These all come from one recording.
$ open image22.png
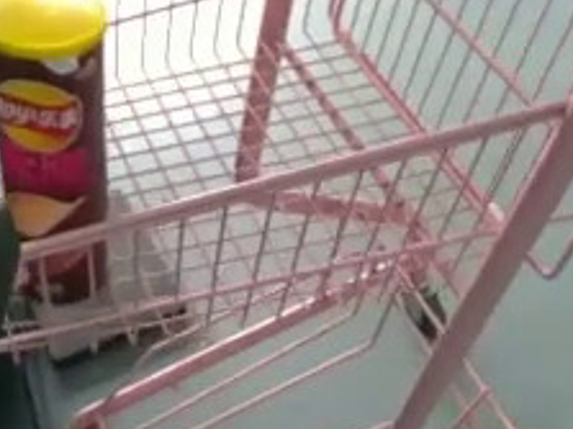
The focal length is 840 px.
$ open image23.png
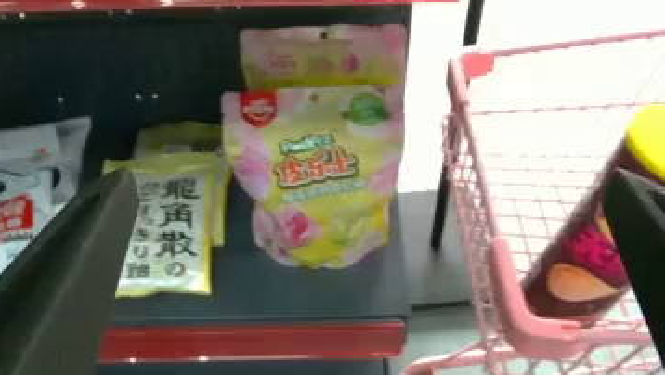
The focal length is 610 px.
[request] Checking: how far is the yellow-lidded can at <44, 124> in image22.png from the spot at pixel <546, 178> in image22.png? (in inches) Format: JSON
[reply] {"value_in": 11.8}
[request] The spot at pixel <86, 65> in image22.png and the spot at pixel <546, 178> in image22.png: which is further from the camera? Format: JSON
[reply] {"value": "spot at pixel <546, 178> in image22.png"}
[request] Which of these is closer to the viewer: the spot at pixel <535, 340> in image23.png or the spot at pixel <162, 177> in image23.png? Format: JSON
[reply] {"value": "spot at pixel <535, 340> in image23.png"}
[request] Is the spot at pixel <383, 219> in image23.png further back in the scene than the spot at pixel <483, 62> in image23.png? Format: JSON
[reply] {"value": true}
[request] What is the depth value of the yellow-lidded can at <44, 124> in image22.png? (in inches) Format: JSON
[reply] {"value_in": 18.2}
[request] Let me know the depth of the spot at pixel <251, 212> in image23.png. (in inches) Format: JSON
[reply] {"value_in": 27.9}
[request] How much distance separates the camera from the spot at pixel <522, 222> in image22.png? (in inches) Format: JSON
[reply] {"value_in": 21.6}
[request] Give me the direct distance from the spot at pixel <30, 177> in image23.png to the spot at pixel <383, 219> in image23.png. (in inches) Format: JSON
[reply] {"value_in": 15.9}
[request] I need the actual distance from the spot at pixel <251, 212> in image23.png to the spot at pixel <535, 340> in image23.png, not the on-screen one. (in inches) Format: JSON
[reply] {"value_in": 16.5}
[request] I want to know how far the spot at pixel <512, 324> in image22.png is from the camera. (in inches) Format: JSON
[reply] {"value_in": 53.1}
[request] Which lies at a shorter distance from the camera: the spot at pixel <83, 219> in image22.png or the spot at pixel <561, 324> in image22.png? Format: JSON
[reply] {"value": "spot at pixel <83, 219> in image22.png"}
